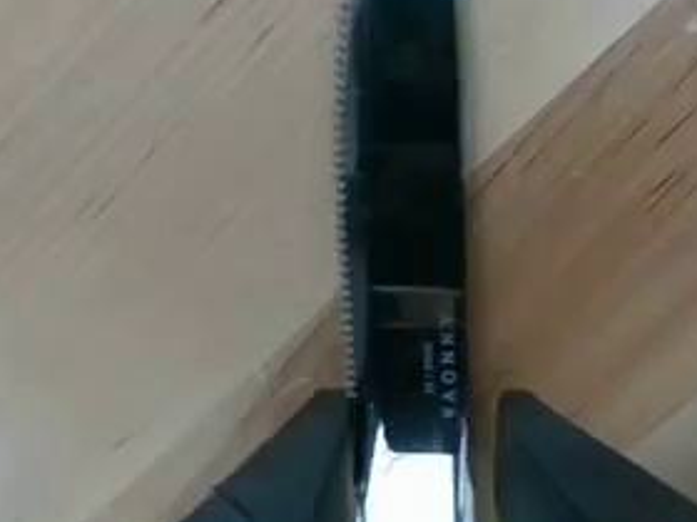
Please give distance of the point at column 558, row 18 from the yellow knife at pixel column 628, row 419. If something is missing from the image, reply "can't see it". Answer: can't see it
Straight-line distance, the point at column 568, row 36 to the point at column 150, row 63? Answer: Around 0.040 meters.
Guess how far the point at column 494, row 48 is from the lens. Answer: Around 0.076 meters.
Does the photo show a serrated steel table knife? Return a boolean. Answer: True
